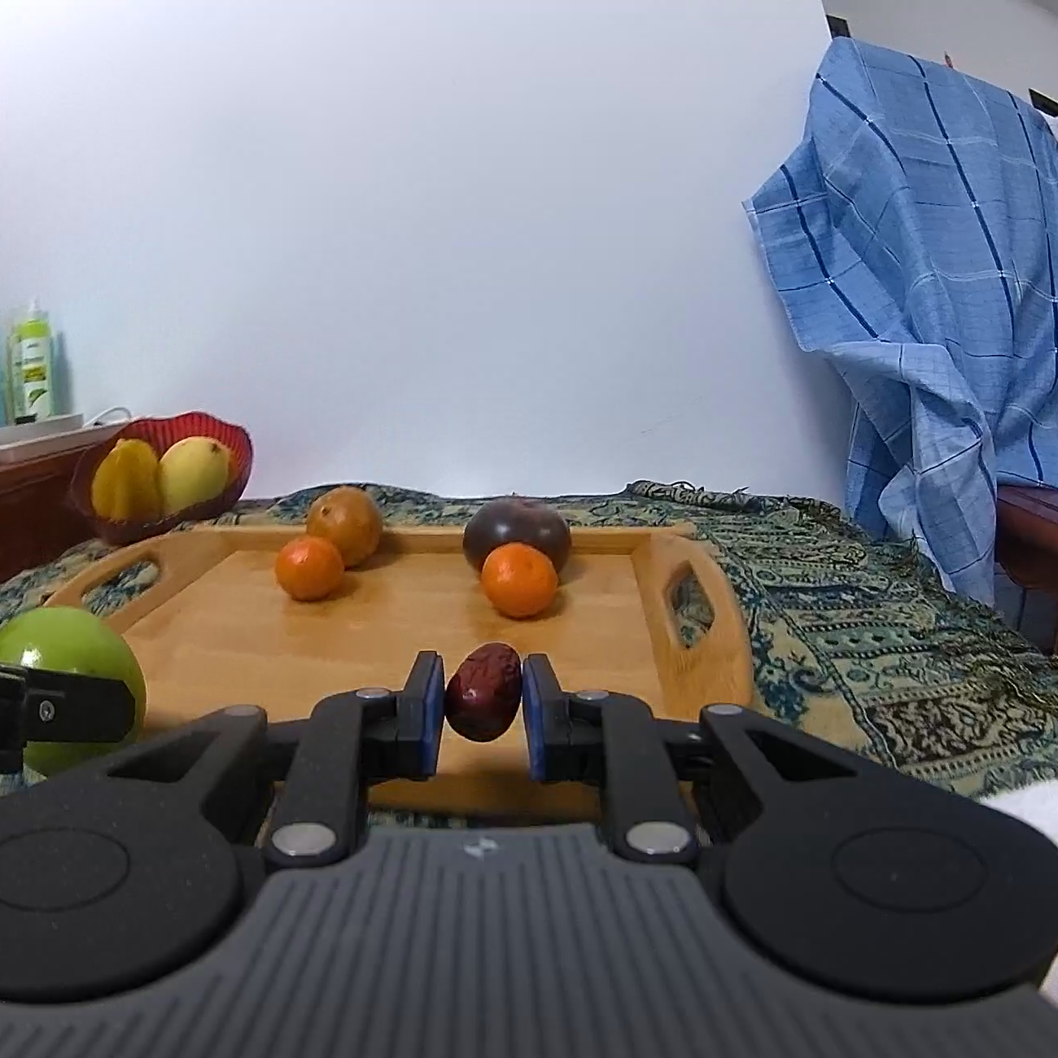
- Quick check: how far is the tangerine at (520, 582) from the blue checked fabric at (936, 251)? Tell me briefly.
- approx 645 millimeters
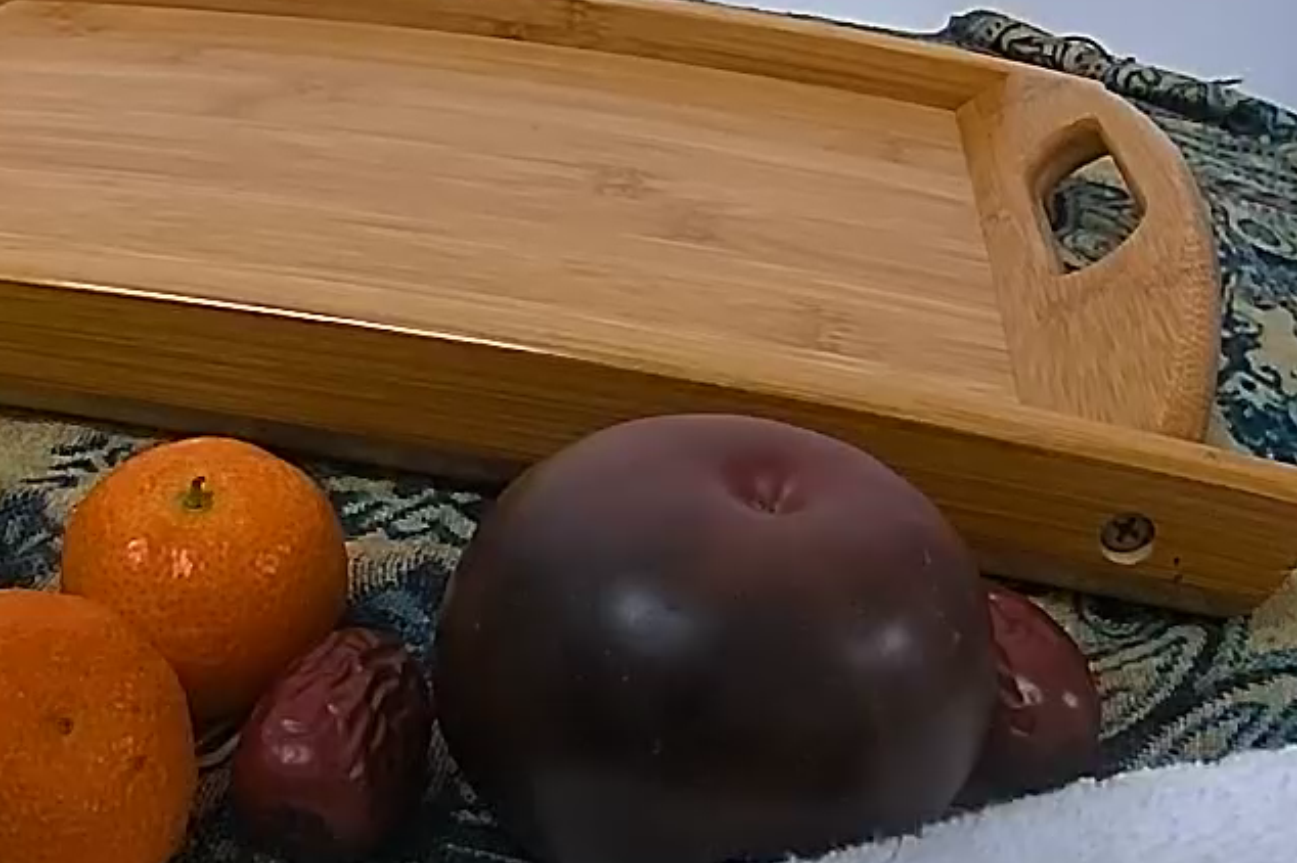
- Quick check: how far is the wooden tray at (320, 205) from the glossy dark brown fruit at (706, 639)? Tell me briefly.
- approx 183 millimeters
